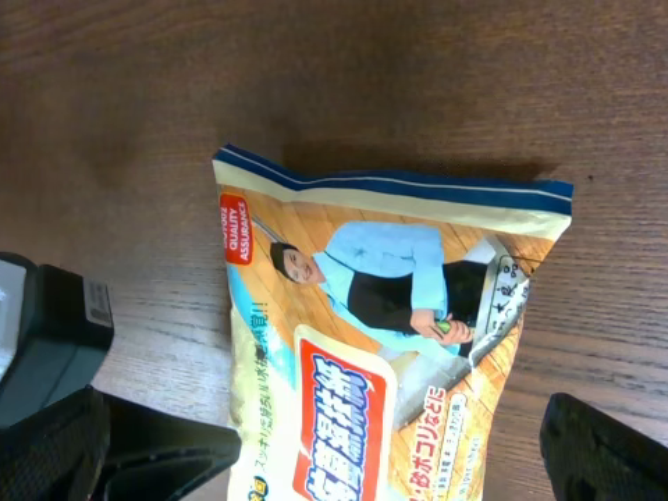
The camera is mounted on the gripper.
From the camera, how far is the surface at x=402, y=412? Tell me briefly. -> 0.169 m or so.
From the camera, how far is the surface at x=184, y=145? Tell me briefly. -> 0.223 m or so.
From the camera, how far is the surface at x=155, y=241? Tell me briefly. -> 0.249 m or so.
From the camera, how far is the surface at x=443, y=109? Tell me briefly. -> 0.168 m or so.
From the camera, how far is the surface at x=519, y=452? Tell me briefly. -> 0.188 m or so.
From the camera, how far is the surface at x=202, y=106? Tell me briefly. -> 0.213 m or so.
